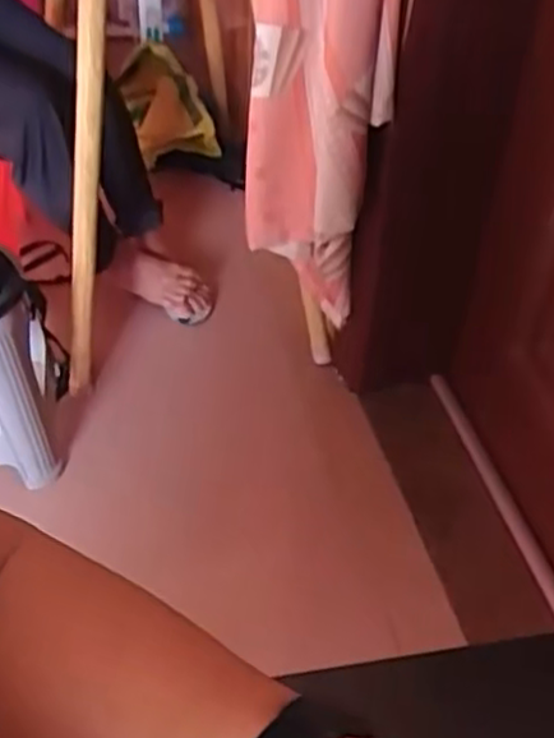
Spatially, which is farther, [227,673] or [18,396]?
[18,396]

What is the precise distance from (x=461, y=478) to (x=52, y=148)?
83.7cm

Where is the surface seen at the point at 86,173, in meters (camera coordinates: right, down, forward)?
(-0.301, -0.306, 1.402)

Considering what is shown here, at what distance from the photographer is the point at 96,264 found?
1.487 m

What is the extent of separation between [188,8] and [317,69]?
1294 millimetres

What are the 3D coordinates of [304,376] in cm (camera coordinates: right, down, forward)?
(5.1, 1.5, 164.1)

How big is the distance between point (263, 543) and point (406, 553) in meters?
0.255

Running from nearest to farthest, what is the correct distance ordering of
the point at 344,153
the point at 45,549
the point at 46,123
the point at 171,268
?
1. the point at 45,549
2. the point at 344,153
3. the point at 46,123
4. the point at 171,268

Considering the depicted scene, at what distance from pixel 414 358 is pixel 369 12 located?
65.8 centimetres

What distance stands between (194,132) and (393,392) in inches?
28.98

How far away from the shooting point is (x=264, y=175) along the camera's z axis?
1322 millimetres

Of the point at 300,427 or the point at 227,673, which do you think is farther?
the point at 300,427

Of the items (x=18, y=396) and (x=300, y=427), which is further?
(x=300, y=427)

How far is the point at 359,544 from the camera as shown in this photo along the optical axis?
56.76 inches

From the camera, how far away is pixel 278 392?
1.610 meters

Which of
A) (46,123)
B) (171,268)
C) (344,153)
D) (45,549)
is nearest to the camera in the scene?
(45,549)

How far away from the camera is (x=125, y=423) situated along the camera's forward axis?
1.609 metres

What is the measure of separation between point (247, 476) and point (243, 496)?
0.036 meters

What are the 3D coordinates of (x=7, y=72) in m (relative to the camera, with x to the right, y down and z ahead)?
(-0.397, -0.433, 1.321)

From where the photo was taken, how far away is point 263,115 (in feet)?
4.075

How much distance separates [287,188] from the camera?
1.318m

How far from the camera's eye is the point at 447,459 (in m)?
1.484

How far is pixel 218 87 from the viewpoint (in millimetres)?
2263
